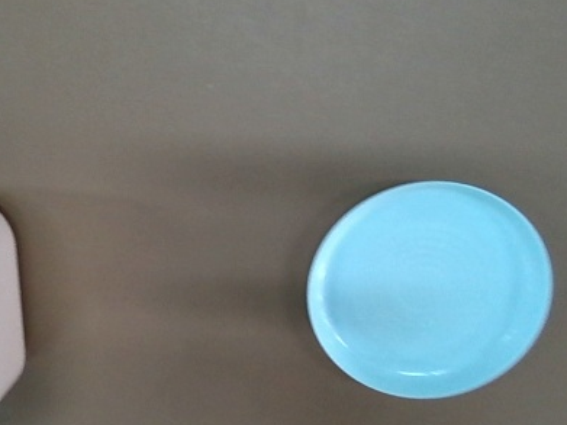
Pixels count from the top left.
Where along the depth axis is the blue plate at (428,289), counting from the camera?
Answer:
It's roughly 0.458 m from the lens.
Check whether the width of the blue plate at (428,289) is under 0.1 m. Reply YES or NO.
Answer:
NO
